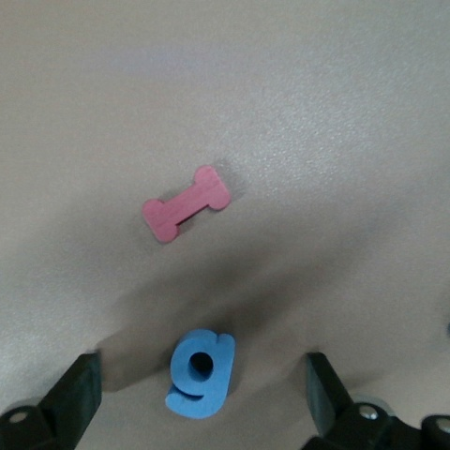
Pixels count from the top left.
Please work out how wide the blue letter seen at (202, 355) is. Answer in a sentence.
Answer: The physical width of the blue letter seen at (202, 355) comes out to 0.023 metres.
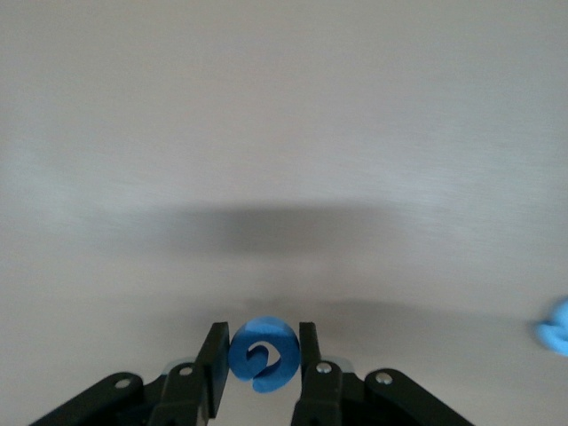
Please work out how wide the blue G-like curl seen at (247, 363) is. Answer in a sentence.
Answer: The physical width of the blue G-like curl seen at (247, 363) comes out to 0.030 metres.
